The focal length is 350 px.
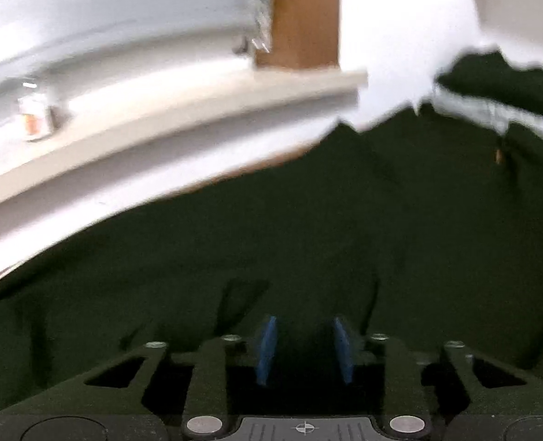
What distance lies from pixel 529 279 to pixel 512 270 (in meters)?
0.02

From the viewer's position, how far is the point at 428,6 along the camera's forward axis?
55.5 centimetres

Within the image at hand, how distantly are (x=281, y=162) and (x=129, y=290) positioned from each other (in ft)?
0.87

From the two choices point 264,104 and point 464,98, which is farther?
point 464,98

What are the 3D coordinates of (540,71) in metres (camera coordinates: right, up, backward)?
(0.595, 0.355, -0.556)

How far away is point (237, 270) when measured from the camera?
28.2 centimetres

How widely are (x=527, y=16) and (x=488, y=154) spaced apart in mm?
528

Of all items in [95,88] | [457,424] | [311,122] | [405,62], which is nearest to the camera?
[457,424]

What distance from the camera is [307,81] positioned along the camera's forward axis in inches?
16.80

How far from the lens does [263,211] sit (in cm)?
35.5

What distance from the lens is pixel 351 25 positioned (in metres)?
0.47

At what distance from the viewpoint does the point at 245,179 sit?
0.41 metres

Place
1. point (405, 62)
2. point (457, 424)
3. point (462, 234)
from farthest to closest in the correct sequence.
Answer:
point (405, 62) > point (462, 234) > point (457, 424)

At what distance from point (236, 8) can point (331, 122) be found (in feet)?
0.78

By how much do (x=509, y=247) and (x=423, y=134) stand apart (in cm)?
30.5

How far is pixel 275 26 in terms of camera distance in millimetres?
437

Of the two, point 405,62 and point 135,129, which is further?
point 405,62

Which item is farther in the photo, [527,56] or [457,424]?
[527,56]

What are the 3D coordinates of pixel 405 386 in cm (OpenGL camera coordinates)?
(3.0, -3.8, -6.9)

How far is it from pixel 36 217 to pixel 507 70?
2.802 feet

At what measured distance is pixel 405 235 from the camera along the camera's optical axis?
1.041 ft

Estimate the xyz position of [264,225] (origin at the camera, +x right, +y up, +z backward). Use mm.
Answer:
(-7, -5, -336)

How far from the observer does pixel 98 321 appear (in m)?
0.24
